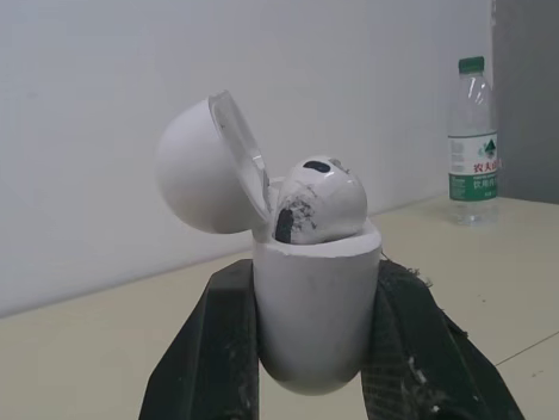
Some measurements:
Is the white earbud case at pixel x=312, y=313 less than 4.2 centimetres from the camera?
nope
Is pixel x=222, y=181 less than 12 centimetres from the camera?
yep
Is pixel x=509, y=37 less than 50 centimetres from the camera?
nope
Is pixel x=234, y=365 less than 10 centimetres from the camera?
yep
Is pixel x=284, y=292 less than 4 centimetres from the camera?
nope
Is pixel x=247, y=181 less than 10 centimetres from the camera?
yep
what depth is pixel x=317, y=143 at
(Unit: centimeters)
~68.2 centimetres
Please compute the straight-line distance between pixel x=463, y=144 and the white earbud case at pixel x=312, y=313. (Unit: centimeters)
~60.3 centimetres
